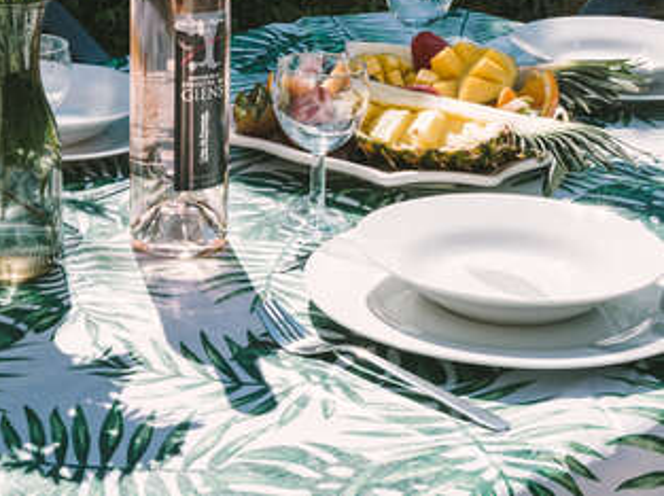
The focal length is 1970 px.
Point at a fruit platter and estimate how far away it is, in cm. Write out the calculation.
Location: (457, 117)
Edge pixels: (236, 117), (631, 87)
Apparent span = sqrt((631 - 236)^2 + (117 - 87)^2) = 396 px
Actual span: about 31.6 cm
Distance from the camera = focal length * actual span / apparent span = 1970 * 31.6 / 396 = 157.2 cm
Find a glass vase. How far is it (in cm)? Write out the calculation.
Location: (7, 153)
Edge pixels: (7, 5), (7, 282)
Apparent span = 282 - 5 = 277 px
Actual span: about 18.9 cm
Distance from the camera = focal length * actual span / apparent span = 1970 * 18.9 / 277 = 134.4 cm
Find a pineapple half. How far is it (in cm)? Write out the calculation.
Location: (493, 75)
Edge pixels: (346, 51), (639, 90)
Apparent span = sqrt((639 - 346)^2 + (90 - 51)^2) = 296 px
Actual span: about 25.4 cm
Distance from the camera = focal length * actual span / apparent span = 1970 * 25.4 / 296 = 169.0 cm
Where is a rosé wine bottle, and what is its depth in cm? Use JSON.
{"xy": [181, 64], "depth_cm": 136.6}
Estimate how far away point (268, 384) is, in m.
1.23
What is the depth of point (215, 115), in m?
1.38
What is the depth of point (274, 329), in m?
1.29
